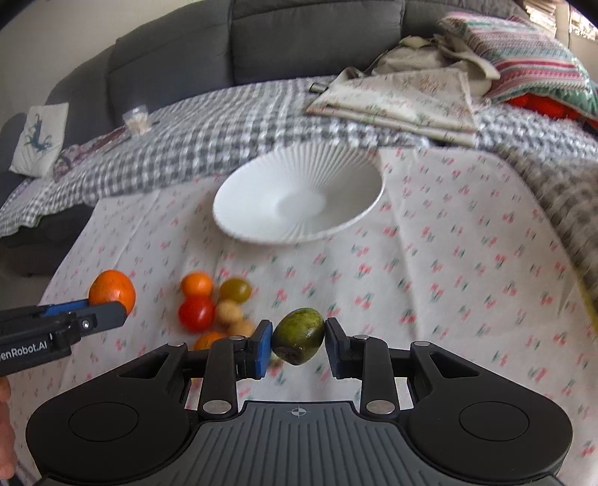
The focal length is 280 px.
distance from point x=214, y=268 to the green fruit at x=298, y=335 (cm): 22
depth margin point x=67, y=257 over the green fruit at x=298, y=335 (cm): 29
distance between point x=67, y=257 and point x=279, y=60 (cm): 81
front-most of point x=243, y=448, the bowl at x=299, y=197: point x=243, y=448
distance from camera to point x=499, y=233 (cm): 26
point-to-point distance the bowl at x=299, y=197–point x=243, y=448 (cm): 36
point x=446, y=323 depth estimate (cm): 22
